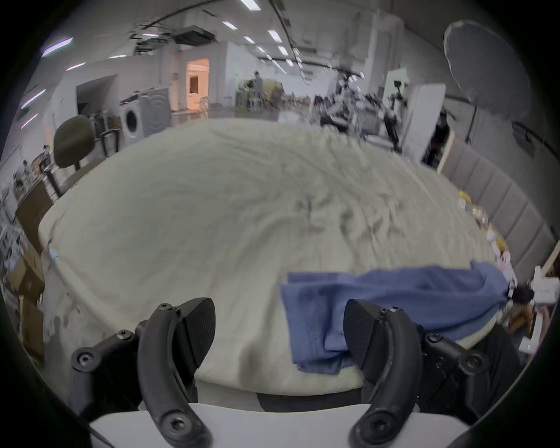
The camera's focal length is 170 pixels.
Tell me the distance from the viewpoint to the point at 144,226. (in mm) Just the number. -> 205
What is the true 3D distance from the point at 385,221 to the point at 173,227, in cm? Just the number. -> 36.2
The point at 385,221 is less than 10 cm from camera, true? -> Nope
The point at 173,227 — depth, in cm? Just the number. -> 21.2
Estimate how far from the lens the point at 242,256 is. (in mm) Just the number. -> 194
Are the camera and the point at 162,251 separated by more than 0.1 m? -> Yep
